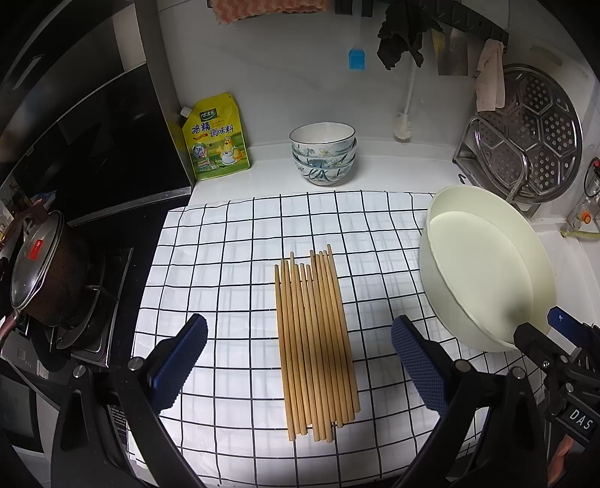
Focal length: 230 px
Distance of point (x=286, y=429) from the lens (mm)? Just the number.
208
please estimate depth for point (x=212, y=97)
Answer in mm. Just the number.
360
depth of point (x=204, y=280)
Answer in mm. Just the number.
323
